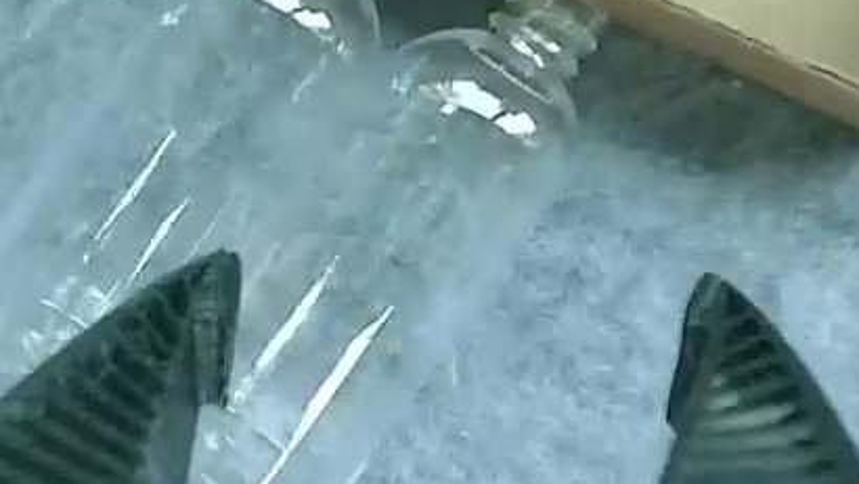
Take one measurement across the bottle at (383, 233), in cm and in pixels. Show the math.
Physical size ≈ 4.0 cm
Edge pixels: (324, 190), (478, 303)
Size in pixels = √((478 − 324)² + (303 − 190)²) = 191 px
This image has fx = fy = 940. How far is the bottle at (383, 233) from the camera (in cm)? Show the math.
Distance from the camera = focal length × physical size ÷ size in pixels = 940 × 4.0 ÷ 191 = 19.7 cm
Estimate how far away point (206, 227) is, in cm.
20.2
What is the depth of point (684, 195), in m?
0.19
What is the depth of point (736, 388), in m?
0.10
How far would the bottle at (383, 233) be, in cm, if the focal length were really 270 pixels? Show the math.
Distance from the camera = focal length × physical size ÷ size in pixels = 270 × 4.0 ÷ 191 = 5.7 cm
